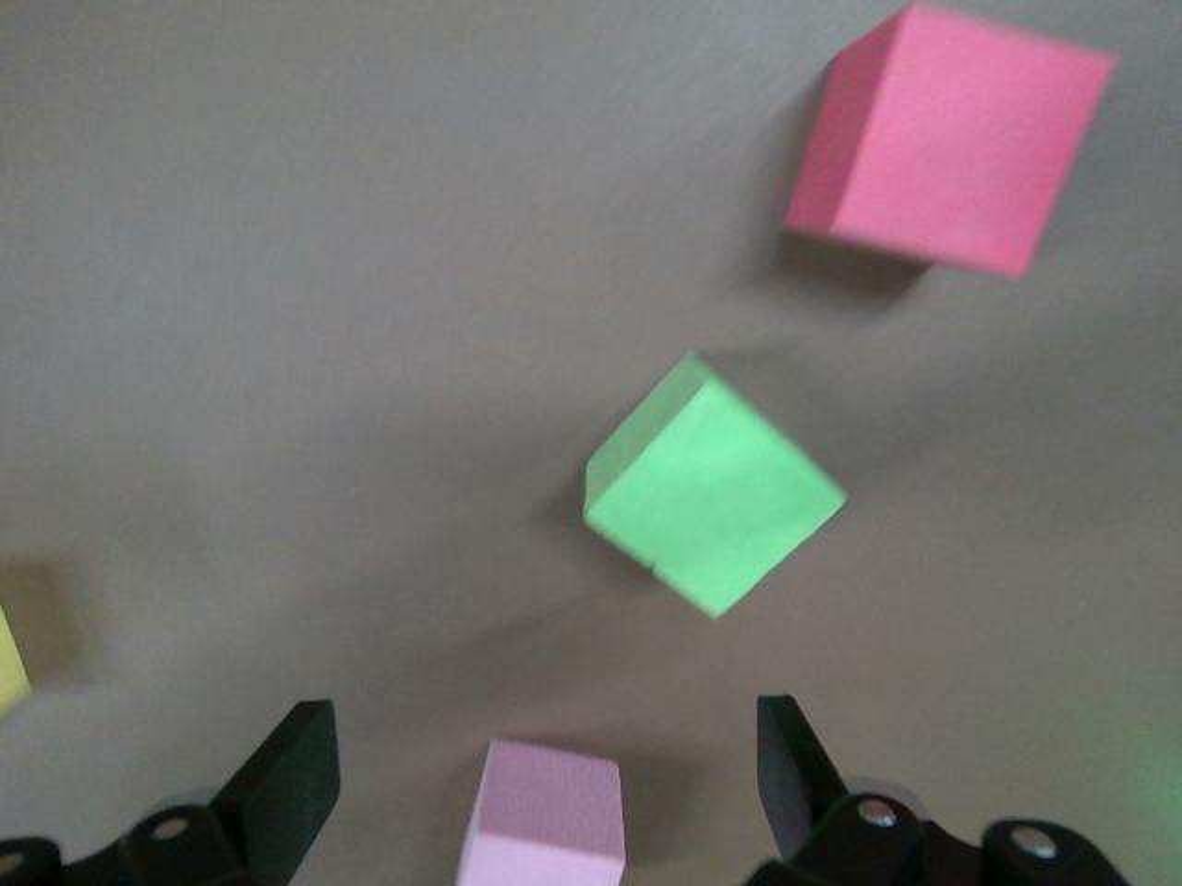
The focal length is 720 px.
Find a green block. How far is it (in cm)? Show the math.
Pixel: (704, 493)
Endpoints: (642, 563), (768, 423)
Apparent size = sqrt((768 - 642)^2 + (563 - 423)^2) = 188 px
Physical size: about 6.1 cm
Distance = focal length * physical size / apparent size = 720 * 6.1 / 188 = 23.4 cm
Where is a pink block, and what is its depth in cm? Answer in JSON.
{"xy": [953, 119], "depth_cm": 19.7}
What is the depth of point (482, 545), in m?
0.300
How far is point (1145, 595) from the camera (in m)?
0.301
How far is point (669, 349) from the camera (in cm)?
27.5
